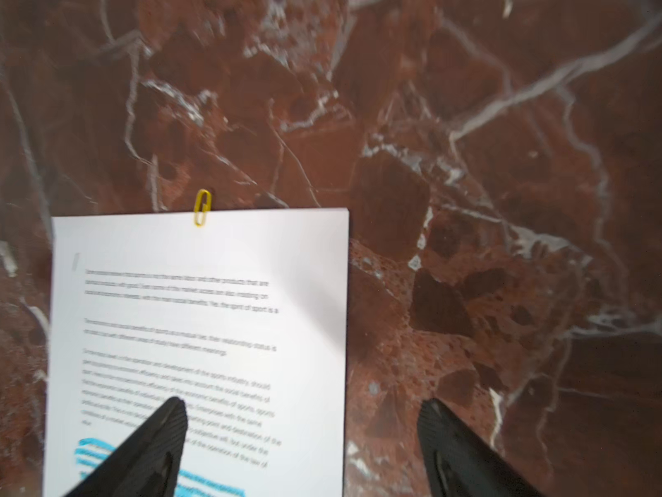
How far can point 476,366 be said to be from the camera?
0.13 meters

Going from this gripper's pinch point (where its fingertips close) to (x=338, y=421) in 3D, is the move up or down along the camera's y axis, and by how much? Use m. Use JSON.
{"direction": "down", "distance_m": 0.028}

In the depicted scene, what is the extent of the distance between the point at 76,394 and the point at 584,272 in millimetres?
293

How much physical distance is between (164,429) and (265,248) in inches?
3.52

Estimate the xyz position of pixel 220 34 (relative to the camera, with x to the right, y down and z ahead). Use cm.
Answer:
(-6.6, -11.8, 16.0)

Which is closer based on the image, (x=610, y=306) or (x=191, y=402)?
(x=610, y=306)

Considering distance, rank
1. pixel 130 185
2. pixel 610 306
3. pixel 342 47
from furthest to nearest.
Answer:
pixel 130 185 → pixel 342 47 → pixel 610 306

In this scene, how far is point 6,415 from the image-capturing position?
18.8 centimetres

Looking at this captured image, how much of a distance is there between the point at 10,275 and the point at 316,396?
0.25 metres

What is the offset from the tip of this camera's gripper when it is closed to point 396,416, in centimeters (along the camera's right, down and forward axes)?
(4.0, 2.1, 4.0)

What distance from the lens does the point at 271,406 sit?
14.5 centimetres

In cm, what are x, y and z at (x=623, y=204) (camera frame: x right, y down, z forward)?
(11.1, -1.6, 12.1)

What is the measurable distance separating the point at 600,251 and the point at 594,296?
1.7 cm

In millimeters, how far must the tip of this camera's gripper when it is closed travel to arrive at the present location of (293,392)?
53

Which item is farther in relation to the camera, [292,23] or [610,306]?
[292,23]

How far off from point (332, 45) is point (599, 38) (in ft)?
0.36

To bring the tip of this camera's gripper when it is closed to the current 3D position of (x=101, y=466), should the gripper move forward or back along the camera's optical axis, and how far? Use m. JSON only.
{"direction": "back", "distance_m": 0.034}

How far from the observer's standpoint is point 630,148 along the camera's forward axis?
12.1cm

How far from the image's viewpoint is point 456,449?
7.7 centimetres

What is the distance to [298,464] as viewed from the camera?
0.14m

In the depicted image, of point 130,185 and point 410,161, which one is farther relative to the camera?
point 130,185

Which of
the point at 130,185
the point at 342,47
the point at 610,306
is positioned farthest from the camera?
the point at 130,185

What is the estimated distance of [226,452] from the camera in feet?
0.49

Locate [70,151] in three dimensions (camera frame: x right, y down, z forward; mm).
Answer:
(-188, -65, 182)

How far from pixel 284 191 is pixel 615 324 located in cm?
14.8

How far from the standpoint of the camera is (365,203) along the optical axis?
140 mm

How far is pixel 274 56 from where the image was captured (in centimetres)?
15.2
